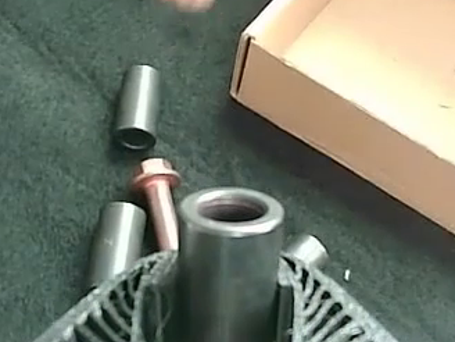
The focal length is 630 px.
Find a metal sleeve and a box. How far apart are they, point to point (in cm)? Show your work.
Metal sleeve: at (232, 227), depth ≈ 10.9 cm
Box: at (404, 54), depth ≈ 31.8 cm
Offset in the image plane ≈ 10.9 cm
Depth offset = 31.8 - 10.9 = 20.9 cm
Distance = √(offset in the image plane² + depth offset²) = √(10.9² + 20.9²) = 23.6 cm
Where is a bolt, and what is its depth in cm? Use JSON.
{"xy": [154, 178], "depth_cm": 25.0}
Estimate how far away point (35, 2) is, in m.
0.303
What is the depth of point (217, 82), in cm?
29.6
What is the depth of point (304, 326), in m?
0.106
